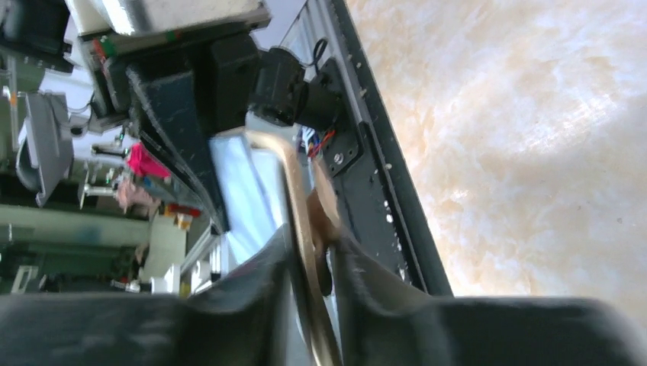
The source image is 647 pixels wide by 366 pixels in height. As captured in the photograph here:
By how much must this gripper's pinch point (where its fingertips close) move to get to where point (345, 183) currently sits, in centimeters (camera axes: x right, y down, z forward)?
(3.3, -2.3, 29.6)

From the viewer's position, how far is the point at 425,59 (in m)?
0.37

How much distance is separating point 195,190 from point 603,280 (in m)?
0.27

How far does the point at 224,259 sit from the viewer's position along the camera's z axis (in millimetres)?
749

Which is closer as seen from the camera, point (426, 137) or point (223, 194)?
point (223, 194)

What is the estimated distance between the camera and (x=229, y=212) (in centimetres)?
20.1

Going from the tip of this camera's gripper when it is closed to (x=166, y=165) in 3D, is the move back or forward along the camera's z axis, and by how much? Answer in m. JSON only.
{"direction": "forward", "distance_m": 0.056}

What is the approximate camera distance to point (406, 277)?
33.6 cm

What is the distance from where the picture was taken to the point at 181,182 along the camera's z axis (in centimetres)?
20.6

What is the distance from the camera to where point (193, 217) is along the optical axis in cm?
408.8

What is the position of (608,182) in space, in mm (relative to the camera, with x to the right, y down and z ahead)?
(189, -2, 217)

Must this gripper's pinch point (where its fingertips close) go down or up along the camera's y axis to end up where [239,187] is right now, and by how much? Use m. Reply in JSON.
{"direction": "up", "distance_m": 0.019}

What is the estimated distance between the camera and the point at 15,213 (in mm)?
4215

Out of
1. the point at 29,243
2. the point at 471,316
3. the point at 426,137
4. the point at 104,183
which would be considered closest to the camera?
the point at 471,316

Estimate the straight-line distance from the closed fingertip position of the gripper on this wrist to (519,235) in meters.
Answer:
0.19

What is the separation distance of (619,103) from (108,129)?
327 mm

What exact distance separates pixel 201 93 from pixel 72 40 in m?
0.34

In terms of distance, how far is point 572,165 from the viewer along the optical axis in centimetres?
23.5

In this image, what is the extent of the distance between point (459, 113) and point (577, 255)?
6.29 inches

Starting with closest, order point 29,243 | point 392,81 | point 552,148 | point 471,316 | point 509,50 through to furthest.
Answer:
point 471,316
point 552,148
point 509,50
point 392,81
point 29,243

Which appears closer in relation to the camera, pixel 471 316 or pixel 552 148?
pixel 471 316

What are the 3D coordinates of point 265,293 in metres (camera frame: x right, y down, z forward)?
(-0.013, 0.024, 0.075)

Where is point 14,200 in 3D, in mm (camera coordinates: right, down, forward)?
(-3946, 190, 4154)

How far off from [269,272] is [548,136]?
25.5 centimetres

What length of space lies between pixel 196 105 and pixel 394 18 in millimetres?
362

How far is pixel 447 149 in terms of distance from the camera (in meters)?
0.33

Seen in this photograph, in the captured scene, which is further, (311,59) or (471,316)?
(311,59)
